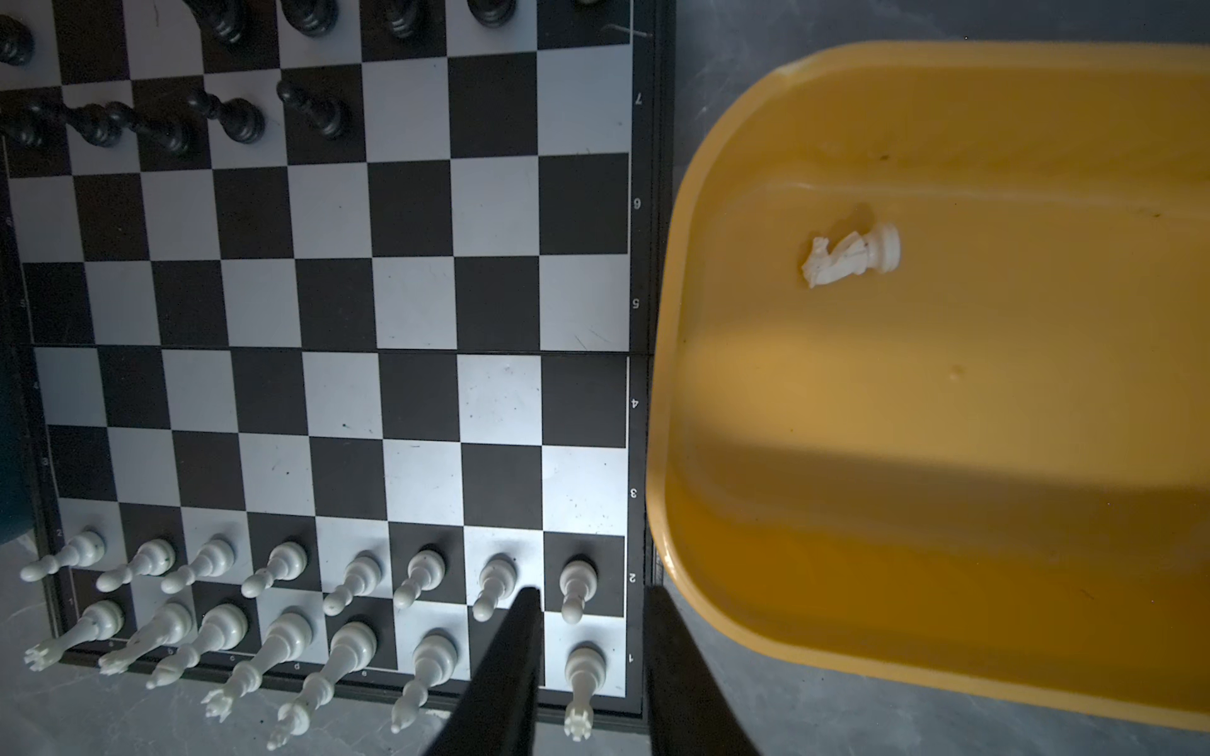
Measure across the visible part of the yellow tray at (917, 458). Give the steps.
Actual size ≈ 16.4 cm
Edge pixels: (928, 43), (928, 685)
Size in the image = 685 − 43 = 642 px
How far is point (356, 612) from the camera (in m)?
0.199
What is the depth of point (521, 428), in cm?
17.9
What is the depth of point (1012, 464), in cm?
17.3
